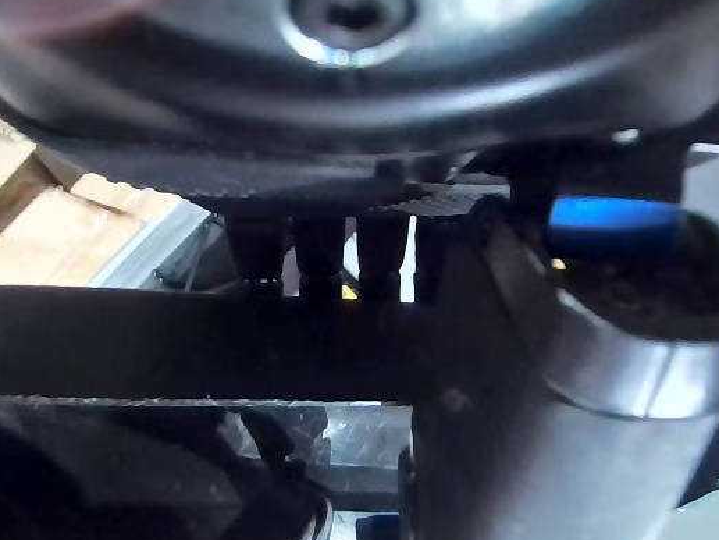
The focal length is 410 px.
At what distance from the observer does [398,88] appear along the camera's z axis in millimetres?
46

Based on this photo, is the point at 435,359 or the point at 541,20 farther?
the point at 435,359

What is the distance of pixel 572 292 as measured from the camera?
0.146 feet

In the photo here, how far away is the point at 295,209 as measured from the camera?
9.9cm

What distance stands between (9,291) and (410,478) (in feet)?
0.314

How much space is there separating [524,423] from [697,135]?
40 mm

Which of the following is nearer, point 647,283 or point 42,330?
point 647,283

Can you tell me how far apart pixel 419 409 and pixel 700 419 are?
0.042 metres

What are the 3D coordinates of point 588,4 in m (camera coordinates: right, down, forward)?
(0.022, -0.025, 0.041)

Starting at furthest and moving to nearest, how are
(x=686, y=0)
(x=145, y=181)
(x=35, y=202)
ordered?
(x=35, y=202) → (x=145, y=181) → (x=686, y=0)

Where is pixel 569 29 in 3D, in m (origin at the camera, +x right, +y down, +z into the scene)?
(0.020, -0.023, 0.042)

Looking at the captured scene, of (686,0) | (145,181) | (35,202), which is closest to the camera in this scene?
(686,0)

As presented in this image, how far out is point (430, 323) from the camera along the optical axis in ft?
0.269

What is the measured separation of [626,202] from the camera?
0.159 feet

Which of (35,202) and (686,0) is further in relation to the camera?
(35,202)

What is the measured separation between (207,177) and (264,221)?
0.045m

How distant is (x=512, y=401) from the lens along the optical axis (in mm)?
51

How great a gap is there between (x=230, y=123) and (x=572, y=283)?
0.043 m

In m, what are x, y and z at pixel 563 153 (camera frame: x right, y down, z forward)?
(0.025, -0.014, 0.052)

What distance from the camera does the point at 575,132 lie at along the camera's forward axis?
0.161ft

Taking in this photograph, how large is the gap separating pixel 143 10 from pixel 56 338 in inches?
2.67

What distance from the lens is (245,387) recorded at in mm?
80

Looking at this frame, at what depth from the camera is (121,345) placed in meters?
0.082
